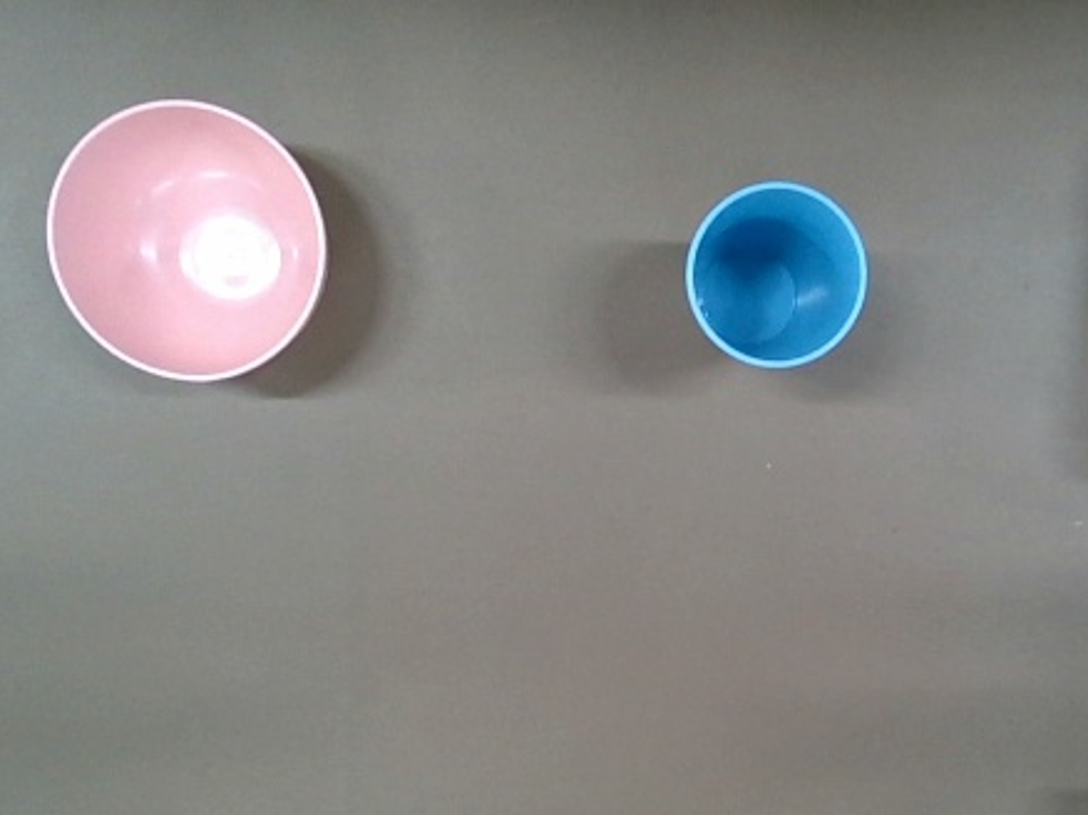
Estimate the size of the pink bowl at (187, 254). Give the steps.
Actual span ~ 13.5 cm
Edges: (91, 335), (279, 147)
Span in pixels = sqrt((279 - 91)**2 + (335 - 147)**2) = 266 px
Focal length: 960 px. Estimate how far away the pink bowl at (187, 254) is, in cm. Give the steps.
Distance from the camera = focal length * actual span / span in pixels = 960 * 13.5 / 266 = 48.7 cm
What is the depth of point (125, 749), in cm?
56.2
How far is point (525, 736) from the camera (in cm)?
57.3
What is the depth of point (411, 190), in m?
0.53
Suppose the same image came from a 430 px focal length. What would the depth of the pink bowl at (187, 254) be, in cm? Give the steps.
Distance from the camera = focal length * actual span / span in pixels = 430 * 13.5 / 266 = 21.8 cm
